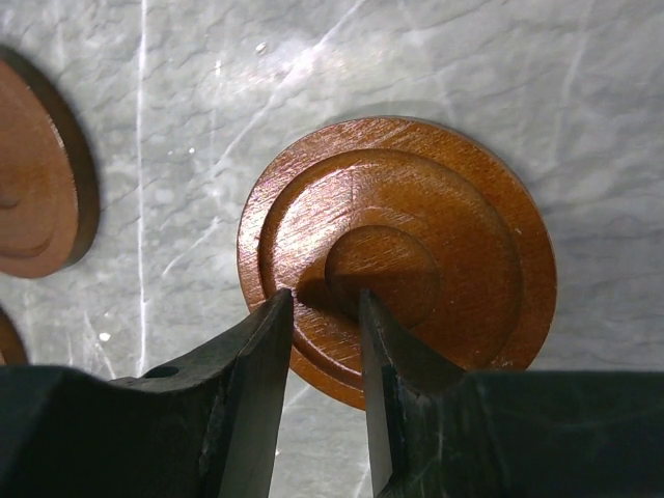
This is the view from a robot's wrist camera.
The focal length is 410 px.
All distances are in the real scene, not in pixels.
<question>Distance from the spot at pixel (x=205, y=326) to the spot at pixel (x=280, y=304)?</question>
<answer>About 7.8 centimetres.</answer>
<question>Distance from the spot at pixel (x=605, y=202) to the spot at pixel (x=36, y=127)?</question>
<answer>About 21.2 centimetres.</answer>
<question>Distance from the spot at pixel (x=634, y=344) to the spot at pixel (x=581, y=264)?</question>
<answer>About 3.2 centimetres.</answer>
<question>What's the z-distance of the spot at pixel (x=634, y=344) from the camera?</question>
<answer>12.9 centimetres from the camera.</answer>
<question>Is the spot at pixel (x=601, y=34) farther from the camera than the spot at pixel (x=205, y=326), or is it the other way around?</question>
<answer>the spot at pixel (x=205, y=326)</answer>
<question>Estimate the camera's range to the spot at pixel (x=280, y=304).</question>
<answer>It's roughly 12.7 centimetres from the lens.</answer>
